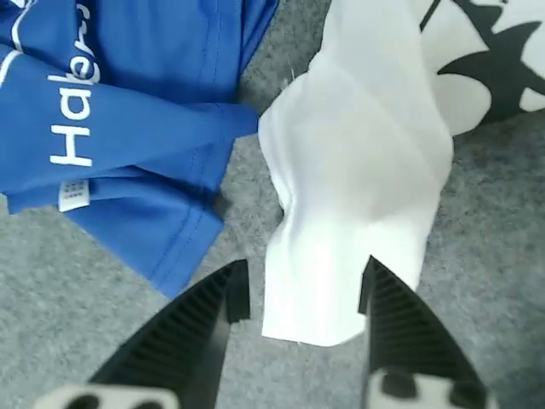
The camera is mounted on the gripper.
depth at the spot at (280, 18): 0.182 m
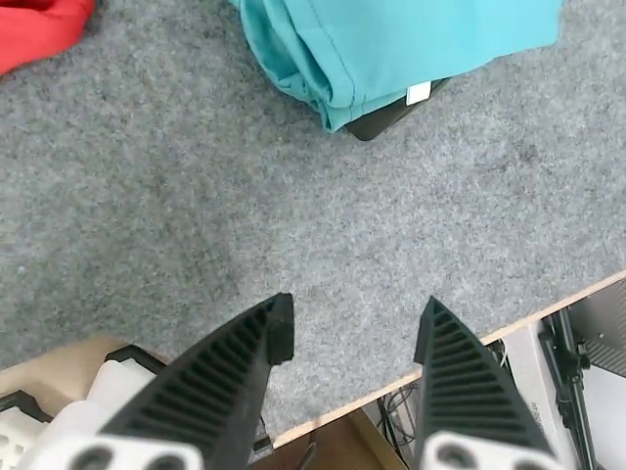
depth at the teal shirt at (411, 40): 0.200 m
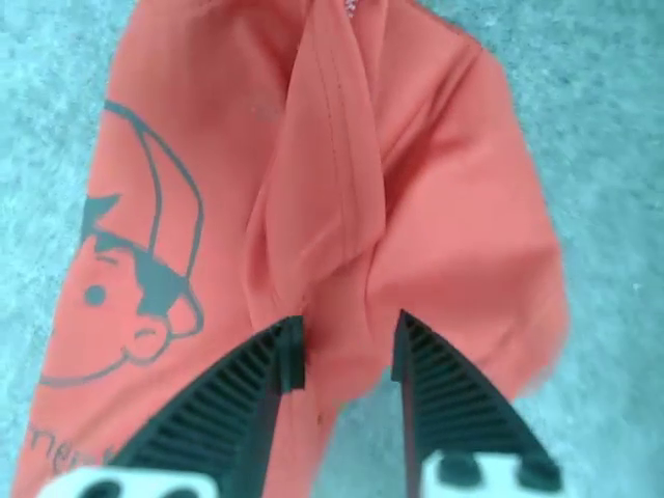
depth at the spot at (453, 298): 0.177 m
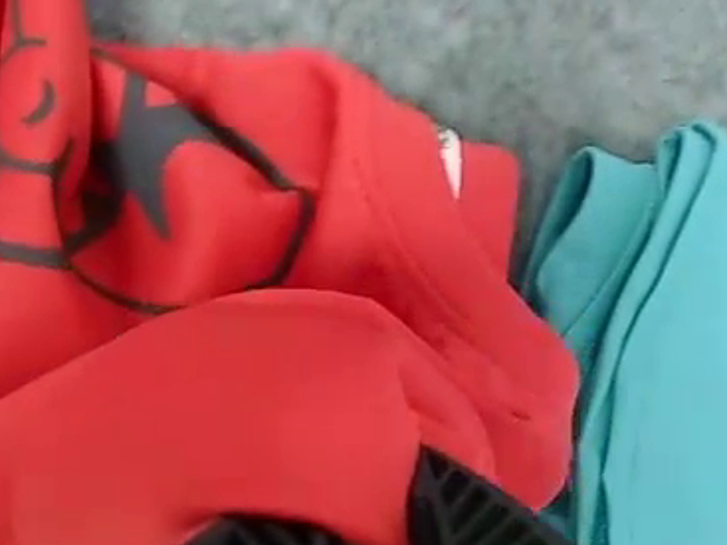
depth at the spot at (533, 345): 0.189 m
